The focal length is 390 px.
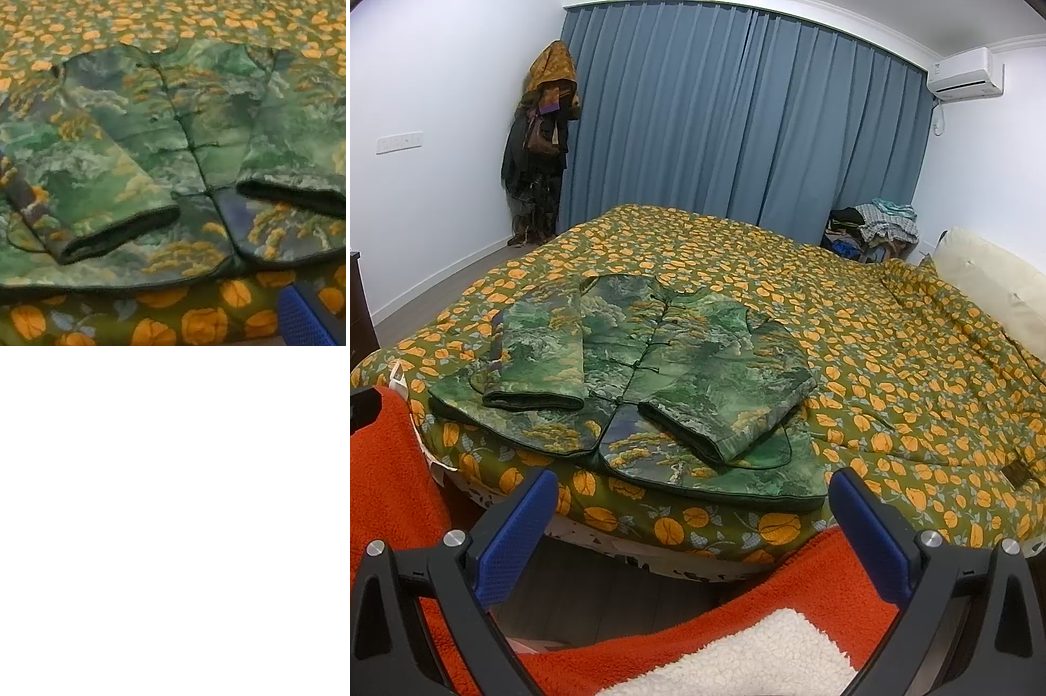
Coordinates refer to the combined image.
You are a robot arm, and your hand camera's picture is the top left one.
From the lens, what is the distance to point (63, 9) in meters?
1.151

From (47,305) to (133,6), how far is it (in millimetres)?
1015

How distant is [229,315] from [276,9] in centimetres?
100.6

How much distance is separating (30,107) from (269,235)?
1.317ft

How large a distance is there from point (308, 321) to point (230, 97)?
0.576 meters

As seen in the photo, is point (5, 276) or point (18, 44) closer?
point (5, 276)

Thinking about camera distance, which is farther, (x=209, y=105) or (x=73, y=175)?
(x=209, y=105)

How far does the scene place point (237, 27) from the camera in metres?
0.991

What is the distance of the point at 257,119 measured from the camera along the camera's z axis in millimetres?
559

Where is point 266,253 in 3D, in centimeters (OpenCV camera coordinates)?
(9.3, 7.7, 37.5)

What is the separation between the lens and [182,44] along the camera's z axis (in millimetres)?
814

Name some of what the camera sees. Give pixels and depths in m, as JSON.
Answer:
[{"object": "green patterned jacket", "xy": [177, 157], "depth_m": 0.520}]

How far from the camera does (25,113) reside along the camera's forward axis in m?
0.563

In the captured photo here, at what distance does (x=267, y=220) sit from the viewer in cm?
42.0

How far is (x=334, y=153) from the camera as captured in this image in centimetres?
48.5

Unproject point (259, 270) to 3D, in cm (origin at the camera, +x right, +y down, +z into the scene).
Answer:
(8.8, 9.6, 38.2)

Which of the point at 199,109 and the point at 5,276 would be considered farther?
the point at 199,109

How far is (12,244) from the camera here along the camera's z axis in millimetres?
397
